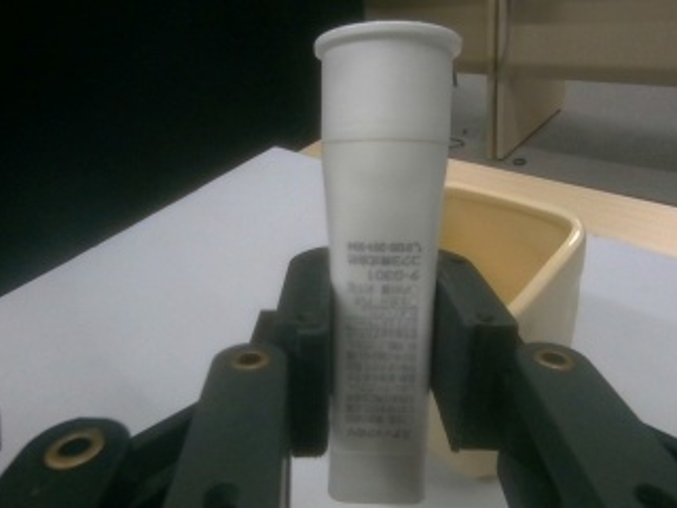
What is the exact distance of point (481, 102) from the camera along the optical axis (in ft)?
7.588

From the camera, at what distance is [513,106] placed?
1748 mm

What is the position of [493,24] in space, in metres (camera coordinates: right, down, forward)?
(0.496, -0.732, 1.460)

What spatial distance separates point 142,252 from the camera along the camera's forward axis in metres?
0.446

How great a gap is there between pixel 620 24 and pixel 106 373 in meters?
1.582

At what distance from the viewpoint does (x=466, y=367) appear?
7.2 cm

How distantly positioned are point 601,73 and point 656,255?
1374mm

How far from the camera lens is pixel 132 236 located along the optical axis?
0.478m

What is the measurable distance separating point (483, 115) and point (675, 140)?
779 mm

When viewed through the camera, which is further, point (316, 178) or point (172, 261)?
point (316, 178)

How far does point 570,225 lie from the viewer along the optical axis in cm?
19.0

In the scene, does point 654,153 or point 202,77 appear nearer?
point 202,77

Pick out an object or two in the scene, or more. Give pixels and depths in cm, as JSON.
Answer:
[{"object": "tube", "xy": [386, 212], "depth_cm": 7.9}, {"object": "cup", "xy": [534, 248], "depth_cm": 21.2}]

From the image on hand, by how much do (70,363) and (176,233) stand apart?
6.49 inches

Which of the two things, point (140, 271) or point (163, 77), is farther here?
point (163, 77)

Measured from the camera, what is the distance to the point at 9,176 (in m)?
0.639

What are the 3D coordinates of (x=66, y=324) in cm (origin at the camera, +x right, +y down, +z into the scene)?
(-22.4, 5.9, 37.6)

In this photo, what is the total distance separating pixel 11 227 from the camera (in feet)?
2.164
